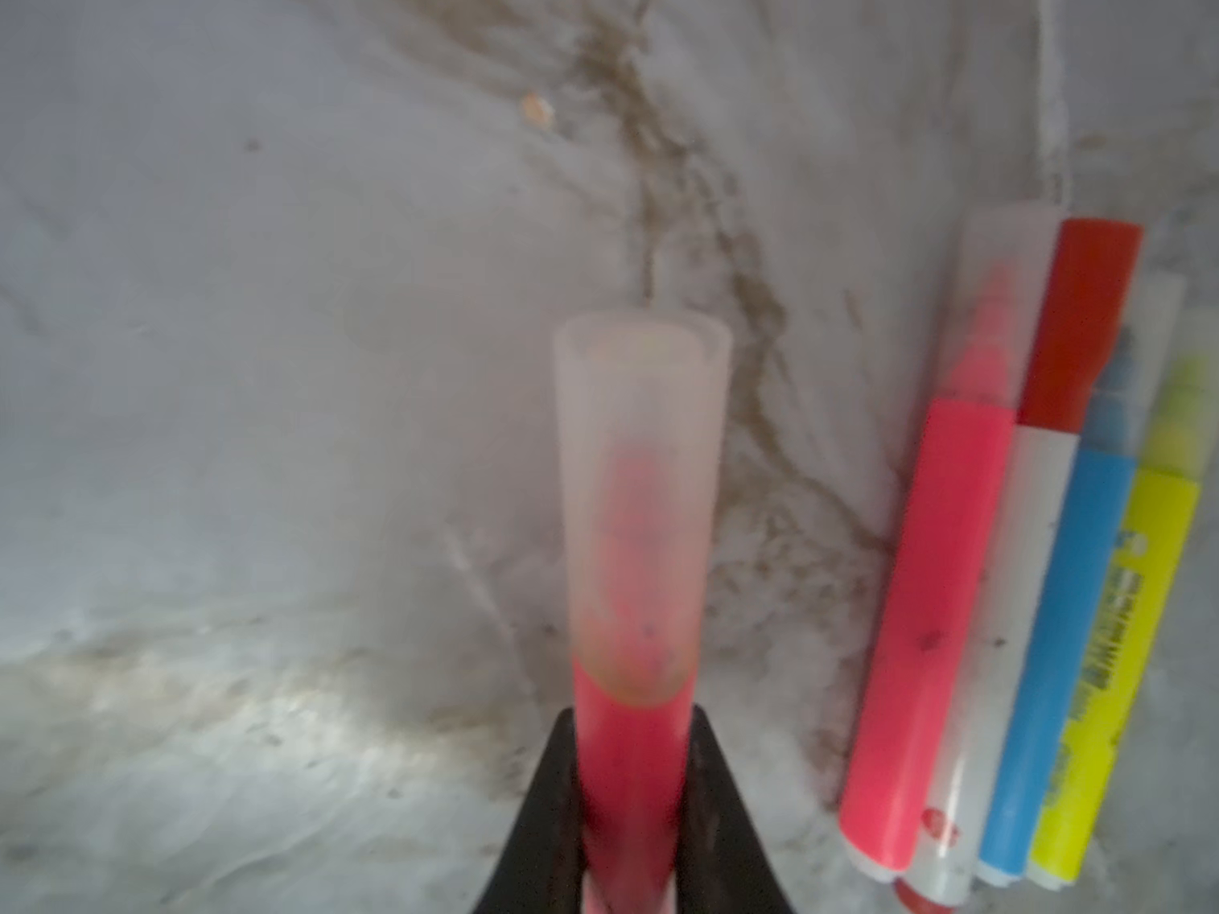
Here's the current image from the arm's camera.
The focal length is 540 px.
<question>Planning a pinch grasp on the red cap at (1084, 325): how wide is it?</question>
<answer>16 mm</answer>
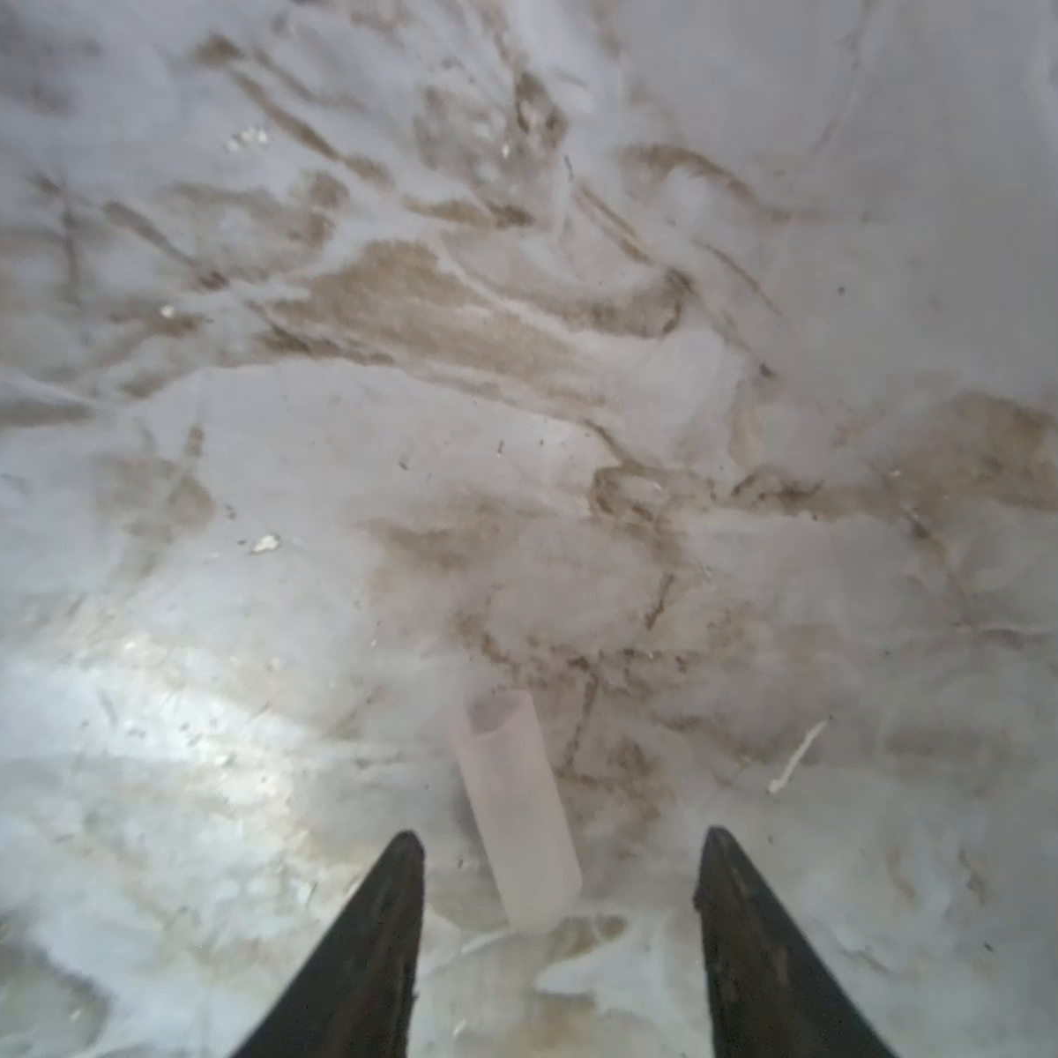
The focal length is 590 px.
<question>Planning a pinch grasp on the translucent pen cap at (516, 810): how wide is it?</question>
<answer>17 mm</answer>
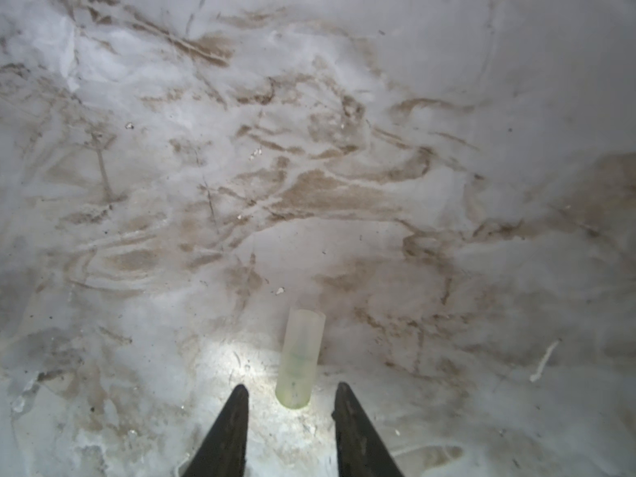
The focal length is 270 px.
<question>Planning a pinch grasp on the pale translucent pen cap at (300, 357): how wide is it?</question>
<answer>16 mm</answer>
